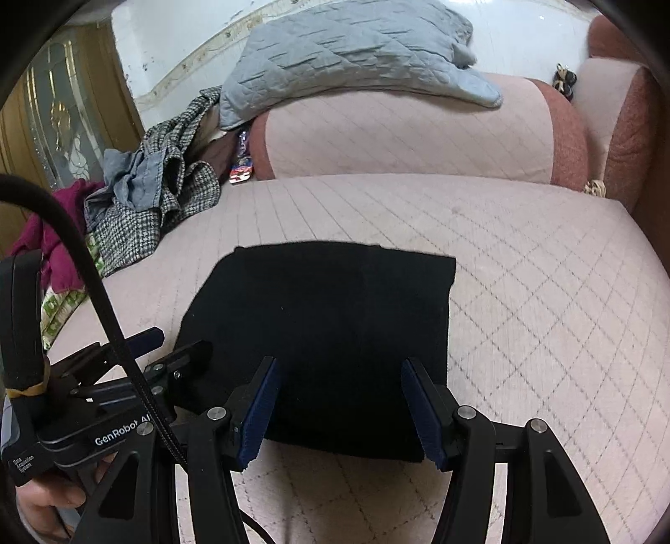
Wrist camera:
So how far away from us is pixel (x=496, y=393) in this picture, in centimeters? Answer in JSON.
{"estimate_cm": 13.9}
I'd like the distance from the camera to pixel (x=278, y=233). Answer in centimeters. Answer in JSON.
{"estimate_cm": 34.4}
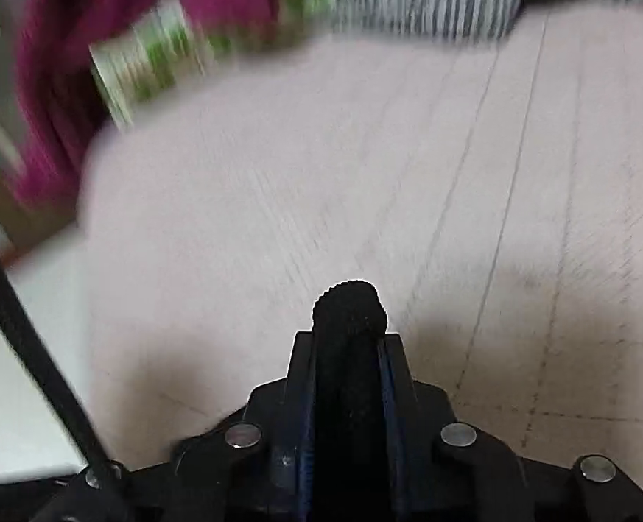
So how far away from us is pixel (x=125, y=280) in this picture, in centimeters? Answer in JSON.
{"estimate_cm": 29.6}
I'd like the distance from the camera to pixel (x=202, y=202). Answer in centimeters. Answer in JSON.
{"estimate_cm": 31.7}
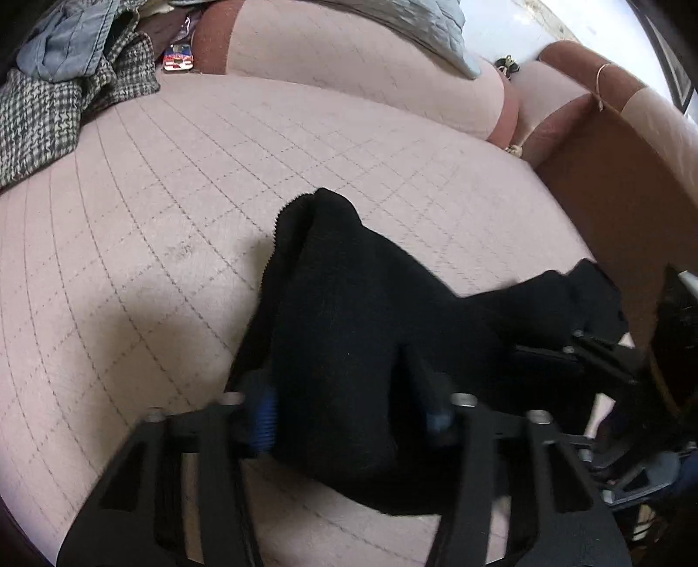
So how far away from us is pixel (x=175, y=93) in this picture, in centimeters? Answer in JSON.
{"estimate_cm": 24.7}
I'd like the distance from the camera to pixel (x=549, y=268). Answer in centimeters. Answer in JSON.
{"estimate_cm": 26.0}
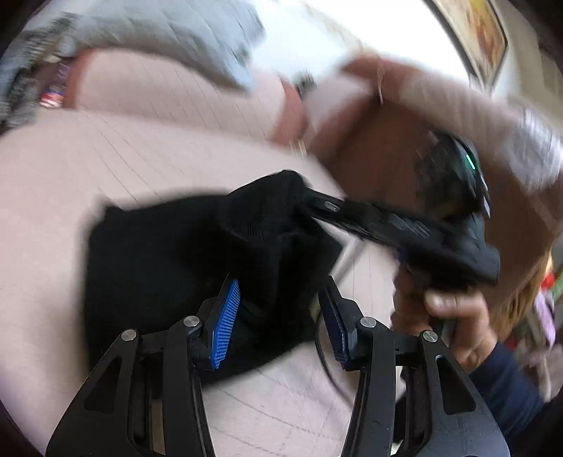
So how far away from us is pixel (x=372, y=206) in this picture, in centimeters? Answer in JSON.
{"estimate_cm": 11.8}
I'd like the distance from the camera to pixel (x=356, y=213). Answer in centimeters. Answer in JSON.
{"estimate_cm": 12.2}
